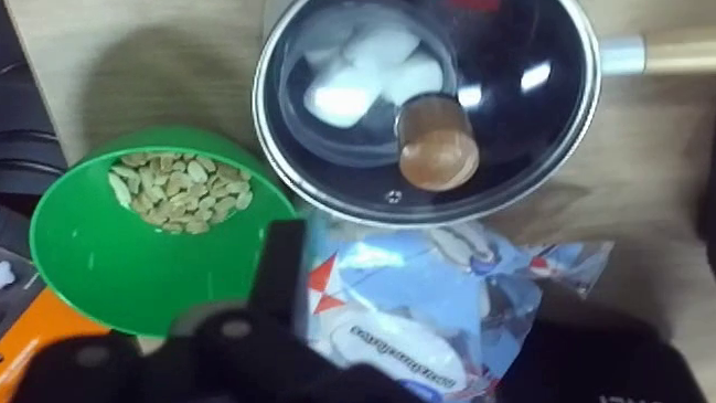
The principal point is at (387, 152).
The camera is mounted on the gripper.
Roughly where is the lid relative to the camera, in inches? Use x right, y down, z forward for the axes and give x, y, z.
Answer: (0.9, -1.6, 15.6)
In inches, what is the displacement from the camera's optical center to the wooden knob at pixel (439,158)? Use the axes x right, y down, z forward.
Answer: (0.9, 0.1, 13.6)
